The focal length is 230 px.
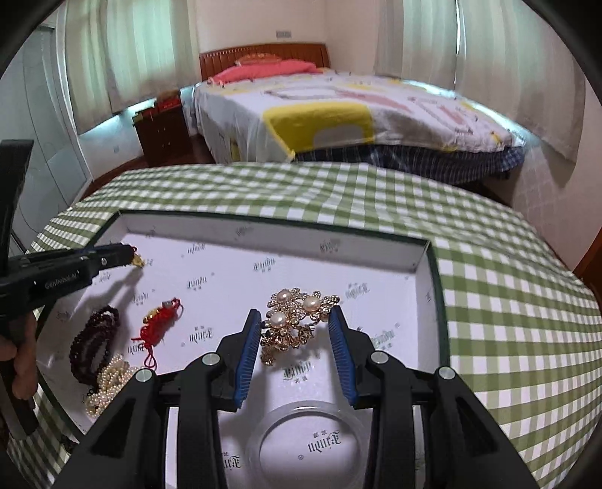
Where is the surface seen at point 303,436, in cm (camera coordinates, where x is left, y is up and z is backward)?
(-0.5, -10.0, -10.1)

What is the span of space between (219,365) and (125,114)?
8.262 feet

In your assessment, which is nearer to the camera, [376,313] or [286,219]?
[376,313]

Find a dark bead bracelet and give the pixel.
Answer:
(94, 342)

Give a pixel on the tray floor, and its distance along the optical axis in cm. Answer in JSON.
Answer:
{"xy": [225, 271], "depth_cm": 18.6}

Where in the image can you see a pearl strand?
(109, 383)

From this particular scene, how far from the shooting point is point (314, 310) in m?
0.12

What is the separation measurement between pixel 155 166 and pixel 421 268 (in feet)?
7.20

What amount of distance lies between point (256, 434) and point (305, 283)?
112 mm

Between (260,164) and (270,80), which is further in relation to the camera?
(270,80)

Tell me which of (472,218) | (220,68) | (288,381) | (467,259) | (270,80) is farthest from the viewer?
(220,68)

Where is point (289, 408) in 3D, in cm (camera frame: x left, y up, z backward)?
(0.3, -8.3, -10.9)

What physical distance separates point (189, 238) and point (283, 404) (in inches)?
6.88

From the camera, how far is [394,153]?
0.43 meters

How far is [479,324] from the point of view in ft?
0.45

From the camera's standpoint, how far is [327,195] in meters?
0.28

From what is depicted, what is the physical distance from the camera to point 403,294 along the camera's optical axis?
0.525 ft

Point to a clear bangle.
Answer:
(309, 440)

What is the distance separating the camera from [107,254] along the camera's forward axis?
139mm

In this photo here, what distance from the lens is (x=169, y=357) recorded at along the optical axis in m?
0.14

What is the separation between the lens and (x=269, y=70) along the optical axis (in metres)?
1.40
